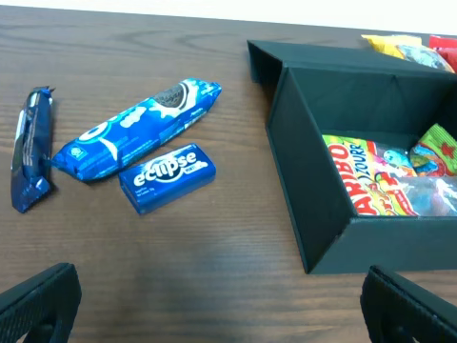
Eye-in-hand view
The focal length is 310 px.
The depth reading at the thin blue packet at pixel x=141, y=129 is 28.1 cm.
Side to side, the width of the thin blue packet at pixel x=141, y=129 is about 4.3 cm.
